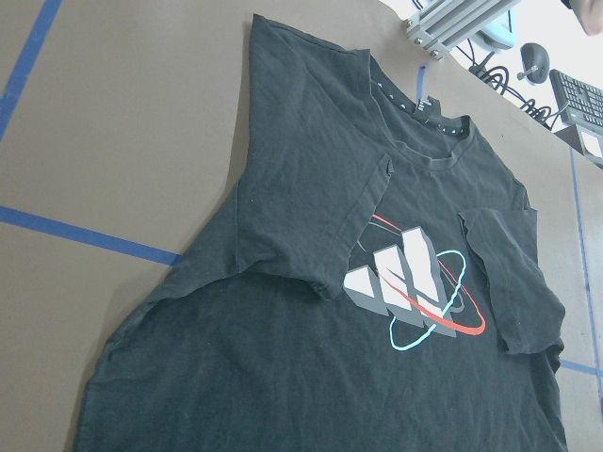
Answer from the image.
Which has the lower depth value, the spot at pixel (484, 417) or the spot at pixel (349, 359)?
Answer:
the spot at pixel (349, 359)
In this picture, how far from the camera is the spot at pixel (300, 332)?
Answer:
37.8 cm
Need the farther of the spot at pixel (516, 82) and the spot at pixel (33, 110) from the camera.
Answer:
the spot at pixel (516, 82)
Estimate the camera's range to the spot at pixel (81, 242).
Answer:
30.0 cm
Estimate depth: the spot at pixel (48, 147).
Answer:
30.4 cm
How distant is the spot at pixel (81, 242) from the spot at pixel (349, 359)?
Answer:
24.4 cm
